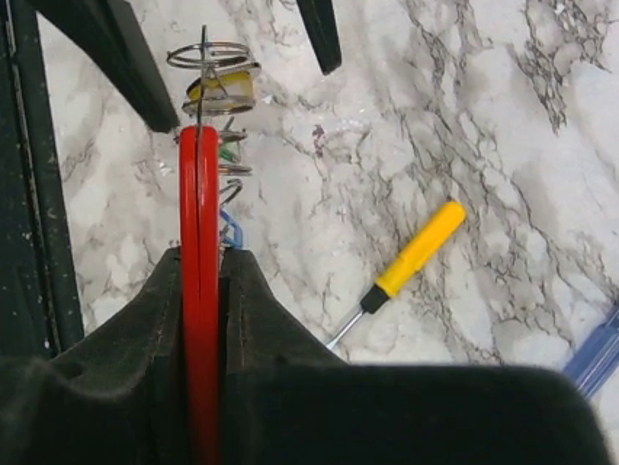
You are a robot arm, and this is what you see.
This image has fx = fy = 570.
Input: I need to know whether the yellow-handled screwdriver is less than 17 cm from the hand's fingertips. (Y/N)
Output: N
